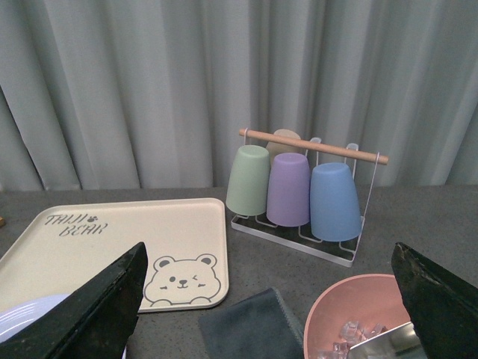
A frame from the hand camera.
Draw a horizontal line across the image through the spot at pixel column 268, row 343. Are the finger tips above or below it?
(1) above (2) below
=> 1
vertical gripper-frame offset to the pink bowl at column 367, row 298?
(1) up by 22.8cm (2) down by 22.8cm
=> 2
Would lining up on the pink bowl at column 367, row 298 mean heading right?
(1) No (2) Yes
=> 2
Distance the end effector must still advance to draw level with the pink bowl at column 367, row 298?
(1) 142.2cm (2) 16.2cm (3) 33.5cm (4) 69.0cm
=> 2
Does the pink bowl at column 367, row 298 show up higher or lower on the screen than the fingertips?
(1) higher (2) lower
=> 2
